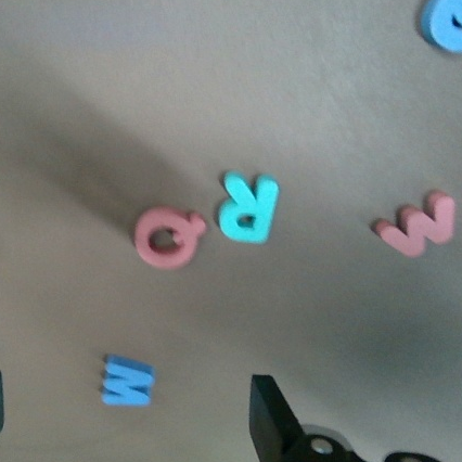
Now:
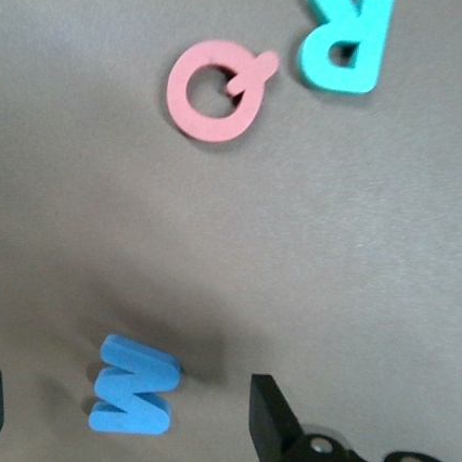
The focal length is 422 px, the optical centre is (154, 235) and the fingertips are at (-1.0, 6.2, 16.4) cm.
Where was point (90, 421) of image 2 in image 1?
[101, 399]
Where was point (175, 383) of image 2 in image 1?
[152, 382]
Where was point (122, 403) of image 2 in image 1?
[120, 391]
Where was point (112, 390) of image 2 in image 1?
[114, 385]
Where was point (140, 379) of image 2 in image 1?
[130, 381]
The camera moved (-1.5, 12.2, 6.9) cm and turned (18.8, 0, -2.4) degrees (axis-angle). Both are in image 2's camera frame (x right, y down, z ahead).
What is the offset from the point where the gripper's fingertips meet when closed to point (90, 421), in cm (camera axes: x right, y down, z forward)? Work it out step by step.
Match in image 1: (101, 399)
Lens distortion: small
With the camera's turn undone = (101, 399) rotated by (-18.8, 0, 2.4) degrees = (78, 586)
Parallax in y = 586 - 421 = 165 px
Pixels from centre = 586 - 235 = 351 px
Depth = (focal length * move down - pixels from centre * move ahead) / parallax = (422 * 12.2 - 351 * 6.9) / 165 = (5148.4 - 2421.9) / 165 = 2726.5 / 165 = 16.5 cm
Right of the camera = (x - centre x) * depth / focal length = (90 - 154) * 16.5 / 422 = -2.5 cm
Down from the camera = (y - centre y) * depth / focal length = (421 - 235) * 16.5 / 422 = 7.3 cm
Offset = (right, down, depth) - fingertips = (-2.5, 7.3, 16.5) - (-1.0, 6.2, 16.4) = (-1.5, 1.1, 0.1) cm
Would closing now pinch that exact spot? maybe
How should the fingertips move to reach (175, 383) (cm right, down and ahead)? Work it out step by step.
Match in image 1: (152, 382)
Lens distortion: small
With the camera's turn undone = (152, 382) rotated by (-18.8, 0, 2.4) degrees = (141, 564)
Parallax in y = 564 - 383 = 181 px
Pixels from centre = 564 - 235 = 329 px
Depth = (focal length * move down - pixels from centre * move ahead) / parallax = (422 * 12.2 - 329 * 6.9) / 181 = (5148.4 - 2270.1) / 181 = 2878.3 / 181 = 15.9 cm
Right of the camera = (x - centre x) * depth / focal length = (175 - 154) * 15.9 / 422 = 0.8 cm
Down from the camera = (y - centre y) * depth / focal length = (383 - 235) * 15.9 / 422 = 5.6 cm
Offset = (right, down, depth) - fingertips = (0.8, 5.6, 15.9) - (-1.0, 6.2, 16.4) = (1.8, -0.6, -0.5) cm
Would closing now pinch that exact spot? yes
